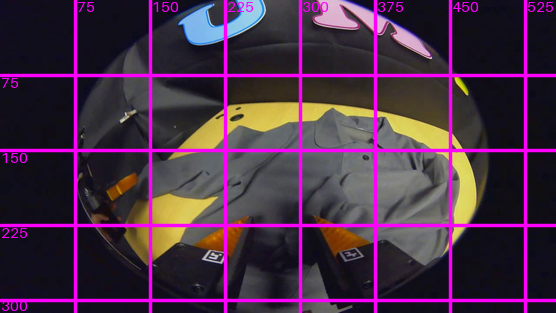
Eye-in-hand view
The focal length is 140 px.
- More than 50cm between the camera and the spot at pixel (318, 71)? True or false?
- False
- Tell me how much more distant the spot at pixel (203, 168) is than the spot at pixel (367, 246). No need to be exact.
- 22cm
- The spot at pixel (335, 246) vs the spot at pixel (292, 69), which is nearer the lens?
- The spot at pixel (335, 246)
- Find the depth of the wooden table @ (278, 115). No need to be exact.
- 42cm
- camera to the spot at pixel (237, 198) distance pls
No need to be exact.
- 22cm
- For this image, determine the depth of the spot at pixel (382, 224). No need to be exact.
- 13cm
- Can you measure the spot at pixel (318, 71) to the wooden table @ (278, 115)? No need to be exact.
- 20cm
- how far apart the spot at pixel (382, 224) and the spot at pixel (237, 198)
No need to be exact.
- 23cm
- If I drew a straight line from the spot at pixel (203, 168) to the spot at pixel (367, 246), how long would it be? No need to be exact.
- 32cm
